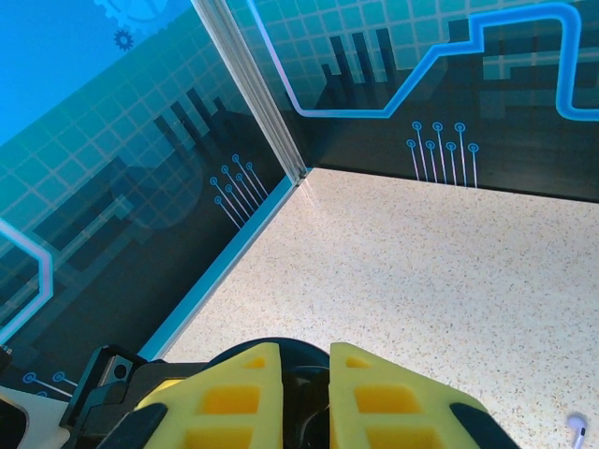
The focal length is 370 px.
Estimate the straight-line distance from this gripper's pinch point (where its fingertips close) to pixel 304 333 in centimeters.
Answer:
51.7

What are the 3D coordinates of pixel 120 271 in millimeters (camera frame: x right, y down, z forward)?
(-328, 79, 663)

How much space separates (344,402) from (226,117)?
764 millimetres

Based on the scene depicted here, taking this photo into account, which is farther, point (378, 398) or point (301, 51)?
point (301, 51)

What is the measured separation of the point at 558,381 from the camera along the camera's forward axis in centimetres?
41.7

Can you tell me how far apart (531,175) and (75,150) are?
0.722 meters

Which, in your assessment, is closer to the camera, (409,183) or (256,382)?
(256,382)

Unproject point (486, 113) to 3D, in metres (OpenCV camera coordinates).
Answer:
(0.278, -0.172, 0.546)

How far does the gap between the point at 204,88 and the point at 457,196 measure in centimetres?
52.0

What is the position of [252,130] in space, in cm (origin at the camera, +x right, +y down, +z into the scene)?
(-10.9, -22.0, 82.2)

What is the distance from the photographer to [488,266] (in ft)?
1.788

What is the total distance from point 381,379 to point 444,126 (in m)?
0.611

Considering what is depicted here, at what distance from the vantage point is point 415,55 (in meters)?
0.543

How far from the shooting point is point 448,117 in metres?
0.587

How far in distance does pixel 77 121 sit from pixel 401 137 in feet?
1.789

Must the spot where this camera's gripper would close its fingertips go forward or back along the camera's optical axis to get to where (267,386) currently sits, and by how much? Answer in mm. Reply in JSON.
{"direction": "back", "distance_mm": 24}

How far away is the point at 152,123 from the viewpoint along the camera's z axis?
0.653 metres

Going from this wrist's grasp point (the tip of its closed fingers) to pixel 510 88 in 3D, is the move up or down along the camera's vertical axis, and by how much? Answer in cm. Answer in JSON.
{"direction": "up", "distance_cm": 22.7}

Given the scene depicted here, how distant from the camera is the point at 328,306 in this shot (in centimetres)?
60.9

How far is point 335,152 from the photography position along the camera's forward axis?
32.21 inches

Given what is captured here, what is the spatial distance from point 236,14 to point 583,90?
572mm

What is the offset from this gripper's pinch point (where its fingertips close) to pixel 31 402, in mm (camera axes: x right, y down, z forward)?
(-98, 28, 37)

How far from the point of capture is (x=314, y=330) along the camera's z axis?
58.8 centimetres

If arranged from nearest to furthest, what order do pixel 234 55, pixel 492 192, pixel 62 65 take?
pixel 62 65 → pixel 492 192 → pixel 234 55

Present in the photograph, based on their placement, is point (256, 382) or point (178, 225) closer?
point (256, 382)

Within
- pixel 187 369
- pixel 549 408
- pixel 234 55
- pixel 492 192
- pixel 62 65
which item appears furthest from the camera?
pixel 234 55

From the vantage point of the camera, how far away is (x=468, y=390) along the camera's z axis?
44.7 centimetres
